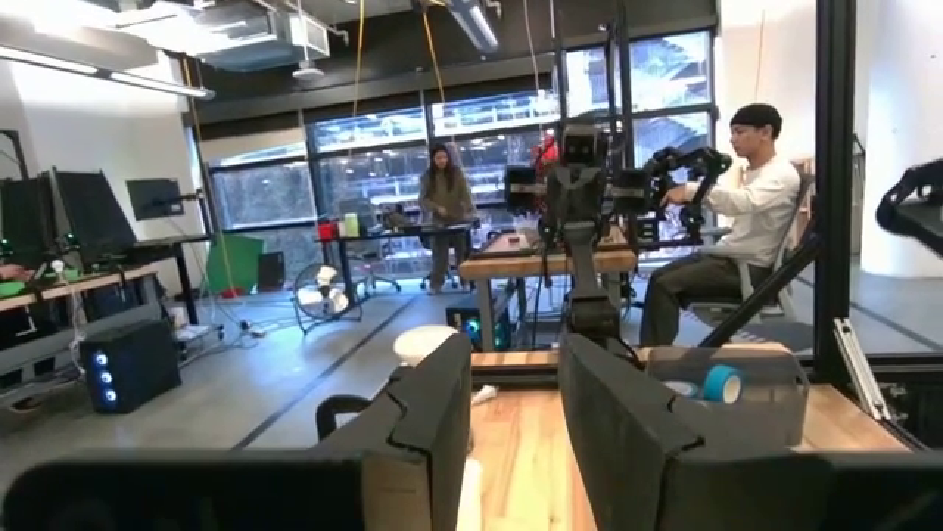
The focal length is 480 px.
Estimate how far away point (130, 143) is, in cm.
458.0
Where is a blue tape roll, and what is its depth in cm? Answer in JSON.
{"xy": [725, 381], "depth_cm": 66.0}
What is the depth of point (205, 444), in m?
2.468
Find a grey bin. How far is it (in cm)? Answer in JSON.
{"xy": [763, 418], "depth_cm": 60.3}
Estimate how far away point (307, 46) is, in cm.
468.2
